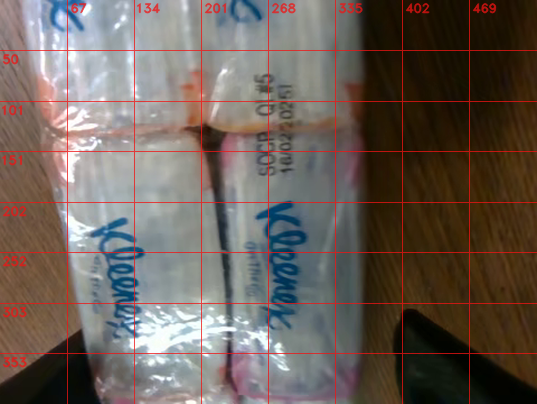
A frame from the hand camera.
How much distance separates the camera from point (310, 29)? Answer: 2.6 in
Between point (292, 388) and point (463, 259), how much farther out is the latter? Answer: 2.4 in
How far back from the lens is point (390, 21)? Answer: 4.8 in
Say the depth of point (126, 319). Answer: 3.1 in
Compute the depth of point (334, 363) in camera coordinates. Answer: 3.1 in
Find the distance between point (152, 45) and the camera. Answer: 2.6 in
